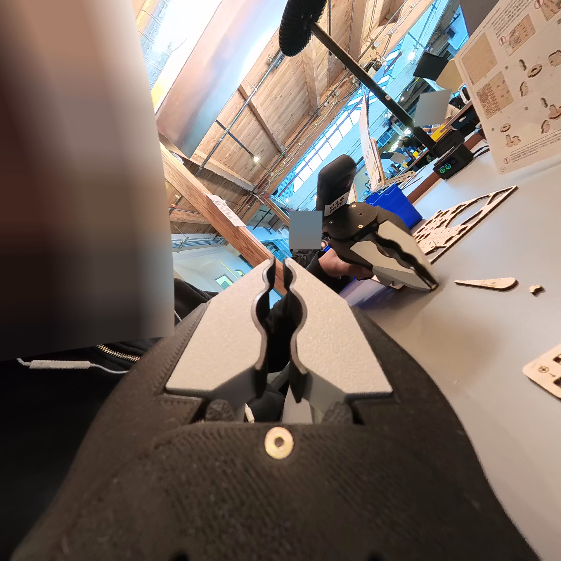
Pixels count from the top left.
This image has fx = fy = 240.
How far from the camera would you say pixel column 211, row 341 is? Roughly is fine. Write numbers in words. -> Eight centimetres.
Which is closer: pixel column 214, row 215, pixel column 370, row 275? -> Pixel column 370, row 275.
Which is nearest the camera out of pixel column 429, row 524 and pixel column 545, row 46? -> Pixel column 429, row 524.
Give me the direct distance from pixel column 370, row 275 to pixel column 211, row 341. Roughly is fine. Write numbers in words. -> Thirty centimetres.
